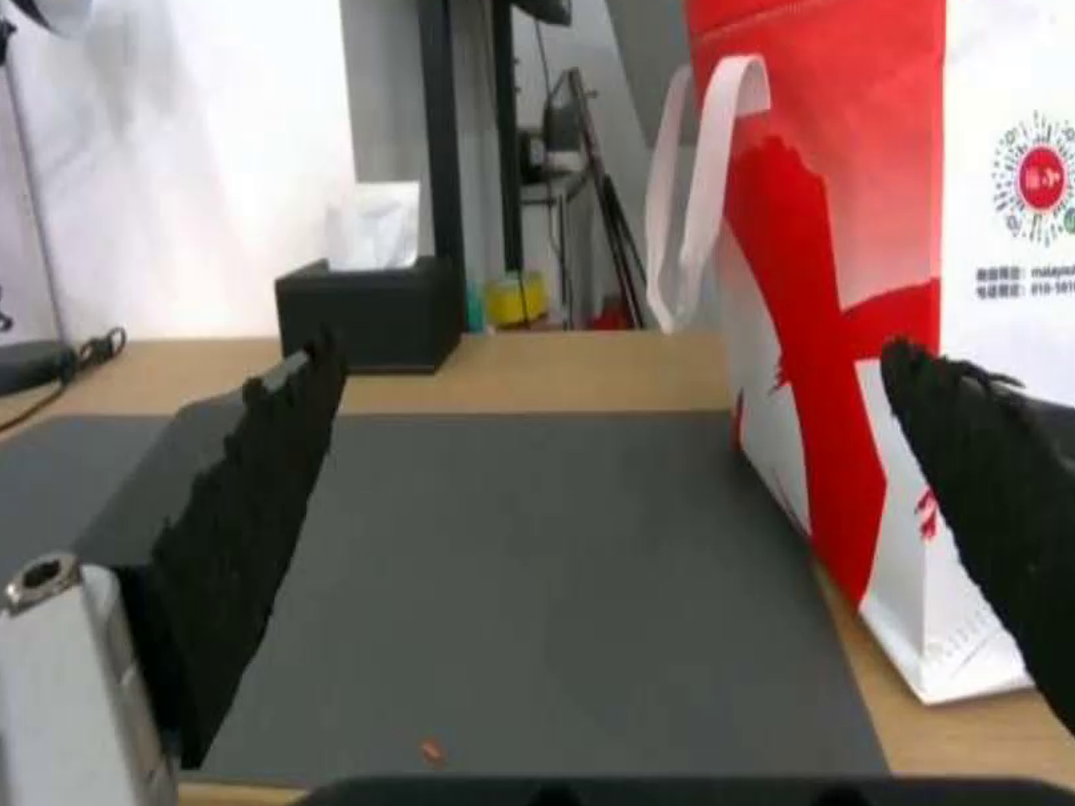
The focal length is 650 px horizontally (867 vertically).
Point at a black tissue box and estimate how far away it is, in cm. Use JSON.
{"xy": [396, 319], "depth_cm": 77.8}
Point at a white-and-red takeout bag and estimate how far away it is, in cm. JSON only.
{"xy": [950, 79], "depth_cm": 28.9}
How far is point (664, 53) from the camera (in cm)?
189.0
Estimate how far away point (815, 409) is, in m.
0.354
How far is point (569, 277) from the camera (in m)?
2.156
